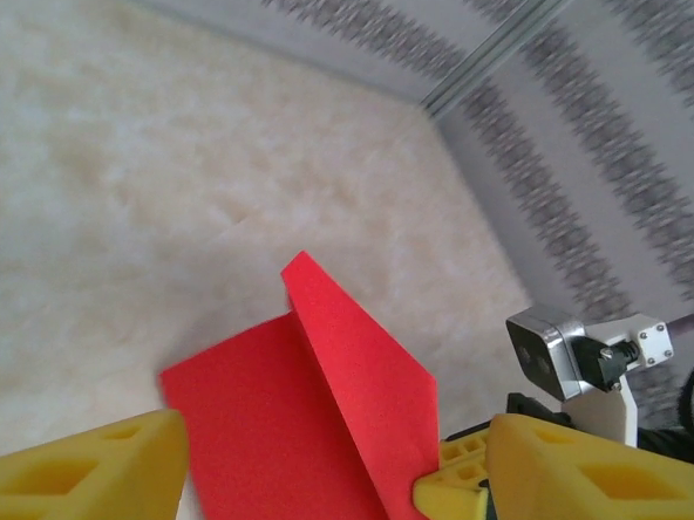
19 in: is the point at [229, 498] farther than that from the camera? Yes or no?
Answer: no
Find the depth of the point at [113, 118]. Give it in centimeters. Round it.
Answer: 37 cm
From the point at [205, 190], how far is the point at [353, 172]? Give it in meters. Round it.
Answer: 0.23 m
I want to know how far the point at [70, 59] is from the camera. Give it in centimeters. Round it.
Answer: 38 cm
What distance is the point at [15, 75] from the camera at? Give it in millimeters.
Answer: 335 mm
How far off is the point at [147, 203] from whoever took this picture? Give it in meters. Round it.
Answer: 0.35 m
